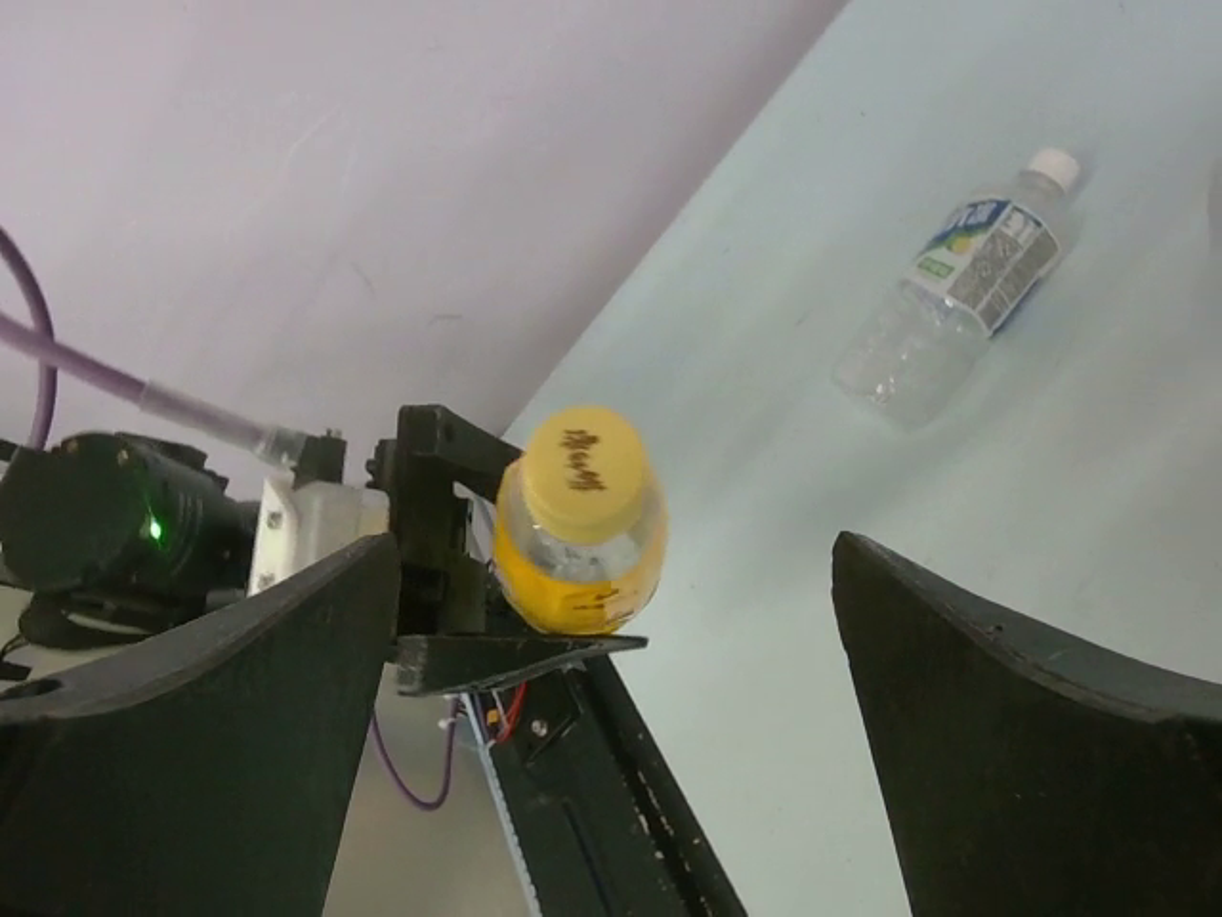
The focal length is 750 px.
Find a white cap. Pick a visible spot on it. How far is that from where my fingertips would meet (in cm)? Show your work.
Where the fingertips would meet: at (613, 548), depth ~ 14.9 cm
White cap: at (1054, 163), depth ~ 47.2 cm
Ahead = object depth - fingertip depth = 47.2 - 14.9 = 32.3 cm
Right of the fingertips ~ 28.0 cm
Down from the fingertips ~ -20.9 cm
Straight-line distance = sqrt(ahead**2 + right**2 + down**2) = sqrt(32.3**2 + 28.0**2 + (-20.9)**2) = 47.6 cm
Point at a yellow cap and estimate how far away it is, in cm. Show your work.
Pixel: (583, 459)
Opposite edges: (584, 407), (584, 543)
Apparent span = 543 - 407 = 136 px
Real span ~ 3.3 cm
Depth = focal length * real span / apparent span = 750 * 3.3 / 136 = 18.2 cm
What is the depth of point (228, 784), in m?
0.086
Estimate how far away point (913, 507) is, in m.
0.499
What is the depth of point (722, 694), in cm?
54.4
